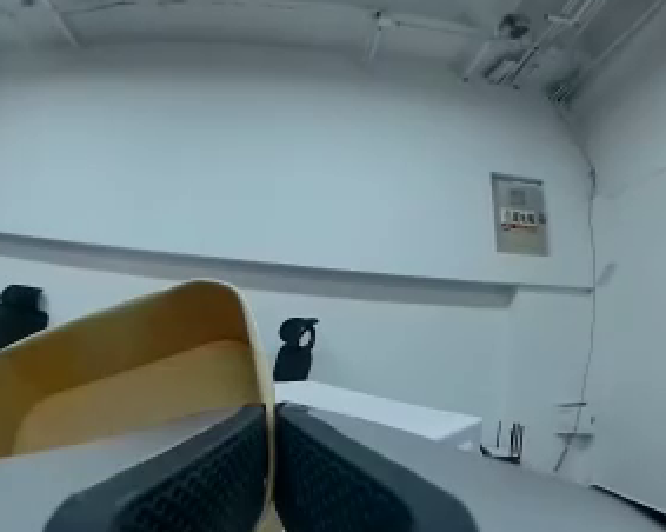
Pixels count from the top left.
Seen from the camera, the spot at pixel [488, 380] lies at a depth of 2.39 m.
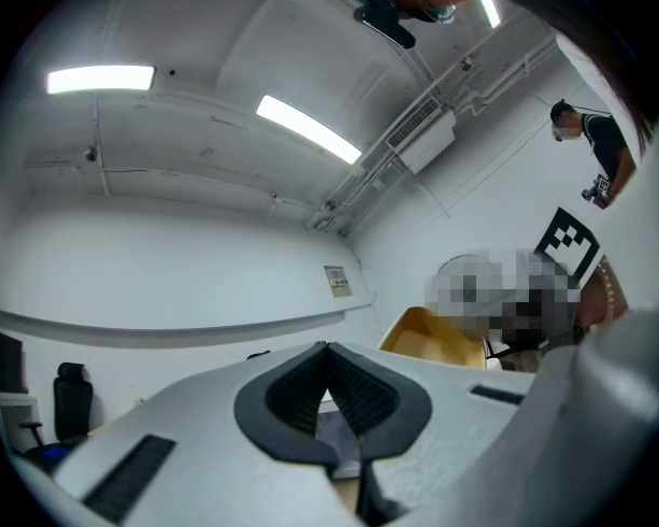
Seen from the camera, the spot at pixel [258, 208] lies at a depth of 2.36 m.
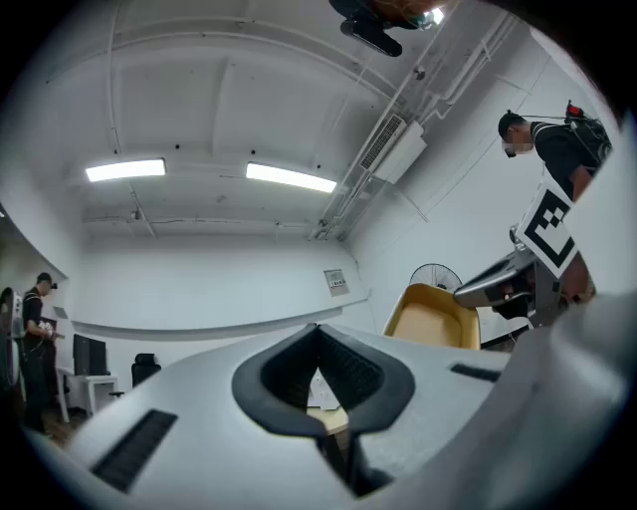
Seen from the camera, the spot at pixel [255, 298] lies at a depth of 2.27 m.
